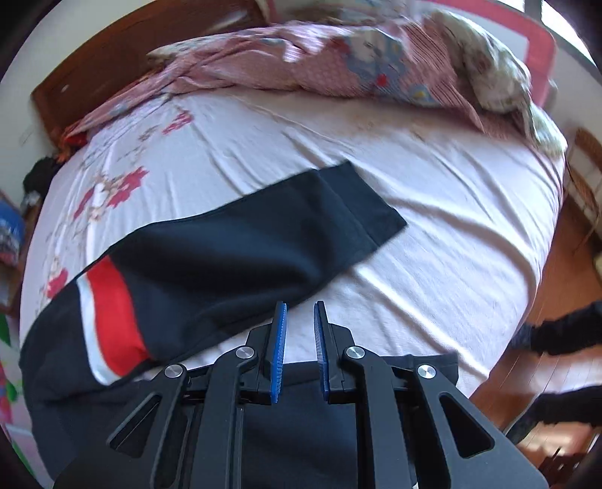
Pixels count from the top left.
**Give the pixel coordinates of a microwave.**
No microwave in view, so I can't say.

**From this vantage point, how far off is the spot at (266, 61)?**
41.0 centimeters

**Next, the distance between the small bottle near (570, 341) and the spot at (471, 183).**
I can't see the small bottle here.

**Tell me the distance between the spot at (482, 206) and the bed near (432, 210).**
8.8 centimeters

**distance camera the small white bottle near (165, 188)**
I don't see a small white bottle.

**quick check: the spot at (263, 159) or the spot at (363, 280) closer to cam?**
the spot at (363, 280)

